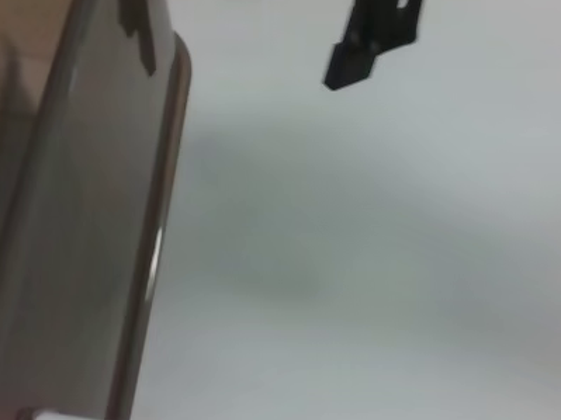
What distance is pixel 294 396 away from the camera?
36.0 cm

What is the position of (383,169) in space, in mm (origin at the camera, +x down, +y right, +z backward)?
(-18, 45, -385)

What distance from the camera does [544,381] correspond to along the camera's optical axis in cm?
36.4

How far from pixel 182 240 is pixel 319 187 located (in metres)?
0.065

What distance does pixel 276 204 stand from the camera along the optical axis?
38.0 cm

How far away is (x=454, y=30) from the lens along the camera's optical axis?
1.316 ft

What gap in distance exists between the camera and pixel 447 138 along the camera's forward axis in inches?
15.30

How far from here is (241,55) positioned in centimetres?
39.7

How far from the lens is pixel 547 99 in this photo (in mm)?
393

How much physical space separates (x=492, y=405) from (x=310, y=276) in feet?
0.301

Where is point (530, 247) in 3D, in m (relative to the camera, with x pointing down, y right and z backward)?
(0.017, 0.106, -0.377)

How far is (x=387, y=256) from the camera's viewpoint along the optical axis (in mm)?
375

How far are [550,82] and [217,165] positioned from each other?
0.151 metres

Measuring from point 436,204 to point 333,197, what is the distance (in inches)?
1.74

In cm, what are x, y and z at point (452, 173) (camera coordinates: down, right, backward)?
(-1.6, 7.4, -38.5)

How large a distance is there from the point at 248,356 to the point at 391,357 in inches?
2.38

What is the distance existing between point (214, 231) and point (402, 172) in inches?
3.41

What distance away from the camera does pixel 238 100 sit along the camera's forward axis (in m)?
0.392
